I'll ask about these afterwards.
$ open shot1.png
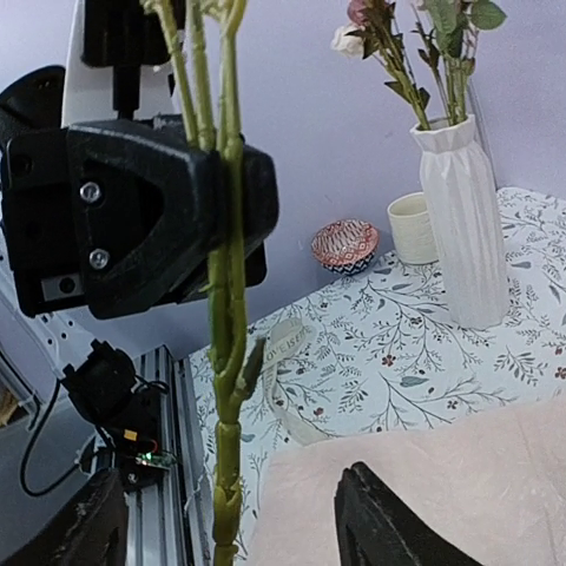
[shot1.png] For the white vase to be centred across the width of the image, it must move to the left.
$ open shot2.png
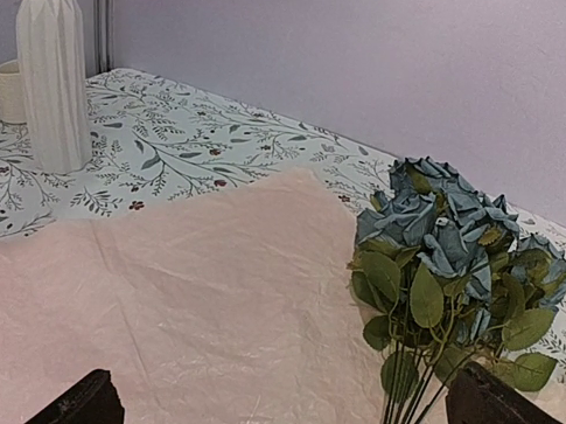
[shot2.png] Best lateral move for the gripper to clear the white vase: right.
